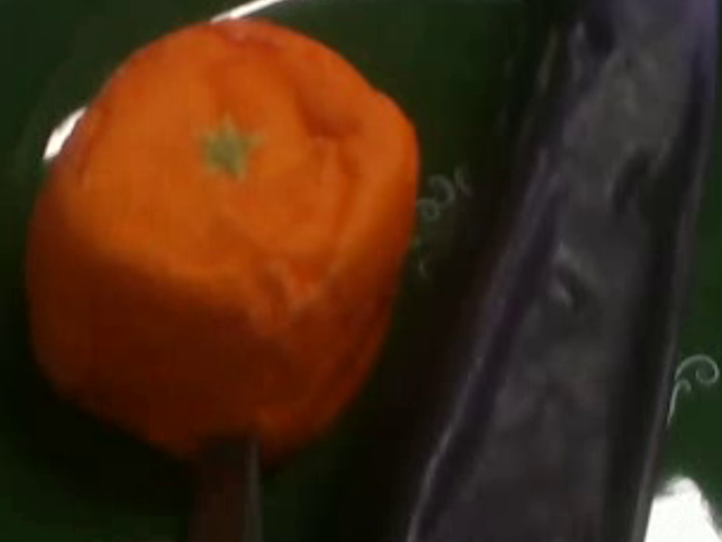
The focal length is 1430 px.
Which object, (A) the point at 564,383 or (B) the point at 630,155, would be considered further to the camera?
(B) the point at 630,155

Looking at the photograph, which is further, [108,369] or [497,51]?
[497,51]

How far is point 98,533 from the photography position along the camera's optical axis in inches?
8.90

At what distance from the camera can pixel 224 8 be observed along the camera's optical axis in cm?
28.1

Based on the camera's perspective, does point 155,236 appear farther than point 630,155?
No

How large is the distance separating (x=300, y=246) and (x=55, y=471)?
58 millimetres

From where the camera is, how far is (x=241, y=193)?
20.6 cm

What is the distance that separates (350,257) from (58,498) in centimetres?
6.2

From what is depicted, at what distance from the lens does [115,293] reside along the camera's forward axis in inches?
7.99

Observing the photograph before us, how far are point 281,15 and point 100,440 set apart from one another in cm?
9.8

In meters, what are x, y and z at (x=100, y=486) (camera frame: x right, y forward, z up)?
(-0.042, 0.230, -0.034)

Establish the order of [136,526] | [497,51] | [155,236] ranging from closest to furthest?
[155,236]
[136,526]
[497,51]

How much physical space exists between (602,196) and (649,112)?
2.0cm

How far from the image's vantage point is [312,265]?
0.205 meters

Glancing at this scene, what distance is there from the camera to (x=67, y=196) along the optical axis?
0.204 m

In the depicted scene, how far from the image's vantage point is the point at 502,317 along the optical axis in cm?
21.7

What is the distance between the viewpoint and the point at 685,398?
26.3 centimetres

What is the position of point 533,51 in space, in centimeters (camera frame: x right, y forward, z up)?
(3.2, 27.0, 4.1)

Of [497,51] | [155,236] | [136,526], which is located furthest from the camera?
[497,51]

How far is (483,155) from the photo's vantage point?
27.9 cm

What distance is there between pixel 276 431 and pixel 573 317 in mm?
49

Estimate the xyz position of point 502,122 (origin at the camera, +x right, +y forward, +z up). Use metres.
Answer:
(0.027, 0.272, 0.028)
